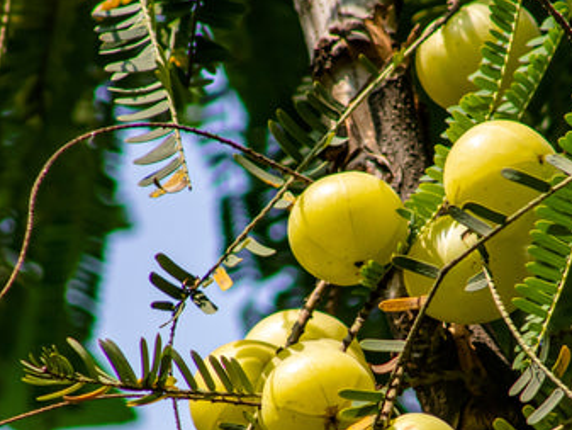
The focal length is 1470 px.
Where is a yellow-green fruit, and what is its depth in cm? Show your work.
Pixel: (465, 51)
Opposite edges: (420, 82), (525, 11)
Apparent size = √((525 − 420)² + (82 − 11)²) = 127 px
True size ≈ 3.8 cm
Depth = focal length × true size ÷ apparent size = 1470 × 3.8 ÷ 127 = 44.0 cm
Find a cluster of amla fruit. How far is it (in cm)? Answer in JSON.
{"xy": [325, 371], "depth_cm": 36.5}
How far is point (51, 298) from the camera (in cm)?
58.8
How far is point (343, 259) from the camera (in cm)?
39.4
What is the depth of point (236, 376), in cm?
38.7
